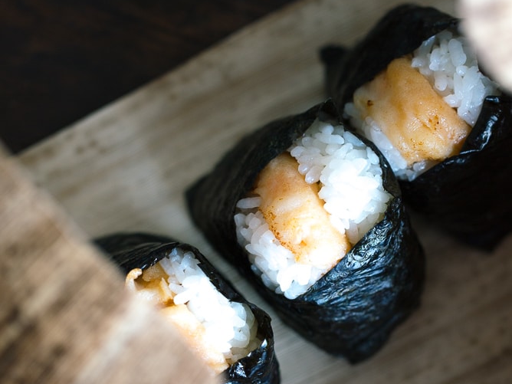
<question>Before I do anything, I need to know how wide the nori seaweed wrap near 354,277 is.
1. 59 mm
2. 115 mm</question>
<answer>1</answer>
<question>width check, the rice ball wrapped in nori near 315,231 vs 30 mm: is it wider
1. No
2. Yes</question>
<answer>2</answer>
